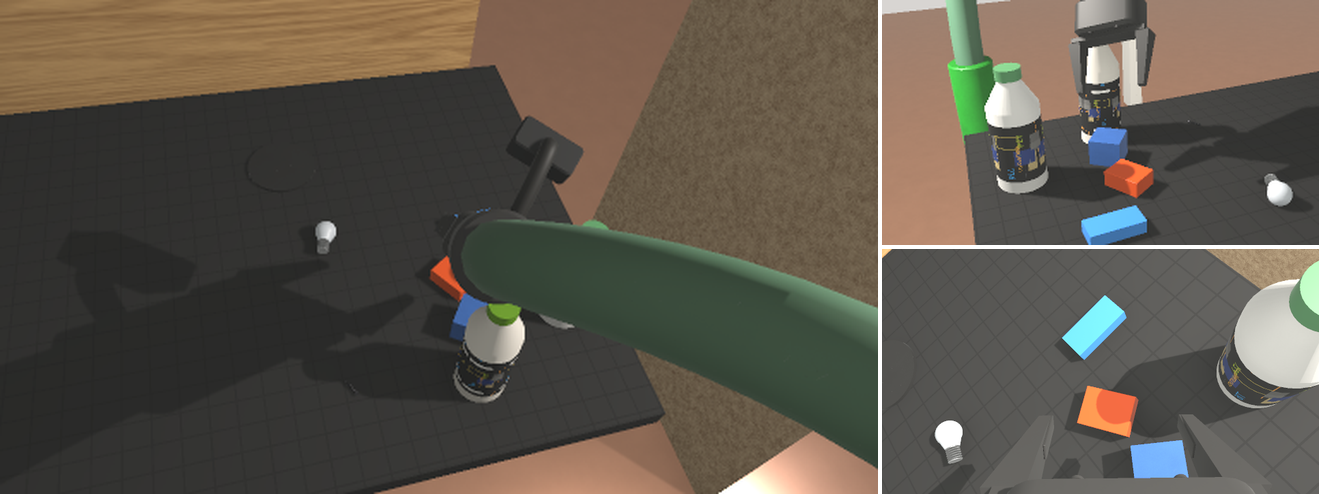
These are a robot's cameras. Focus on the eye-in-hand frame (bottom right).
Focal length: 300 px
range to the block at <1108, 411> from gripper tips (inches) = 3.8
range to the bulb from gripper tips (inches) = 8.1
